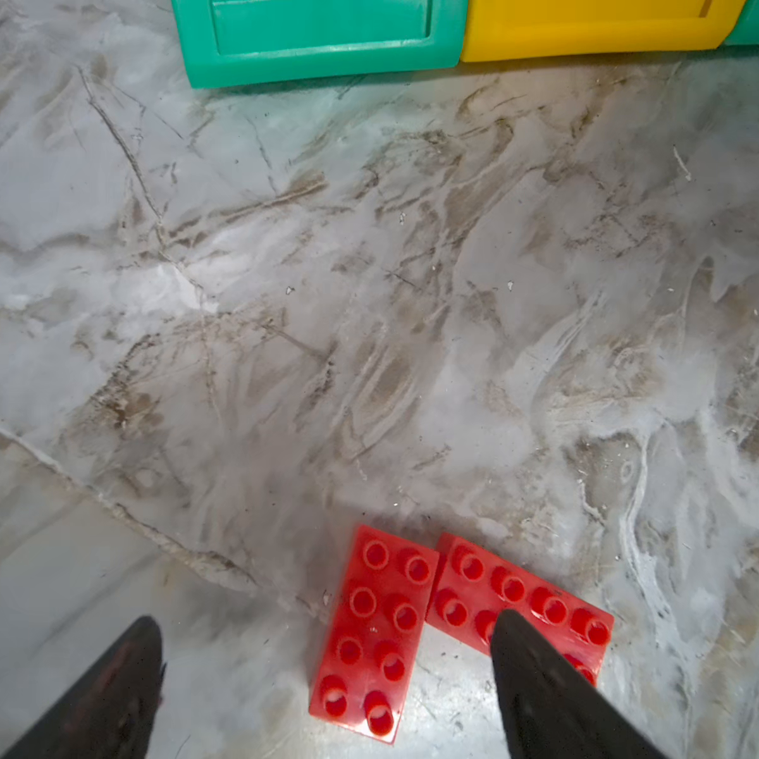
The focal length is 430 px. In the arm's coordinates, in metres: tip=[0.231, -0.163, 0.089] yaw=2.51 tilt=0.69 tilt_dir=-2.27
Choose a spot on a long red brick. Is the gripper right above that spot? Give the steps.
Long red brick: at (372, 634)
Where the gripper would land: (315, 571)
Error right in the picture ≈ 0.020 m
Error up in the picture ≈ -0.017 m
Picture right, in the arm's axes = (cos(yaw), sin(yaw)) = (cos(2.51), sin(2.51)) = (-0.807, 0.590)
Picture up, in the arm's axes = (-sin(yaw), cos(yaw)) = (-0.590, -0.807)
Move = error right × picture right + error up × picture up = 0.020 × (-0.807, 0.590) + (-0.017) × (-0.590, -0.807) = (-0.006, 0.026) m
New position = tip + move = (0.231, -0.163) + (-0.006, 0.026) = (0.225, -0.137) m
Length of the move = √((-0.006)² + 0.026²) = 0.027 m
Lined up (within 0.02 m)? 0.027 ≥ 0.02, so no
